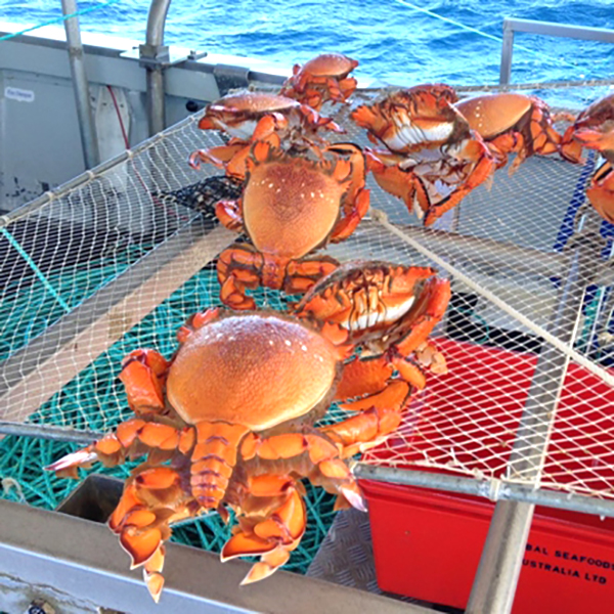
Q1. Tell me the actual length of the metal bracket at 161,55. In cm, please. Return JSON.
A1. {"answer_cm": 15.4}

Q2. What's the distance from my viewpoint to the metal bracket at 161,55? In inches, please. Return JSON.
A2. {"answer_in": 84.1}

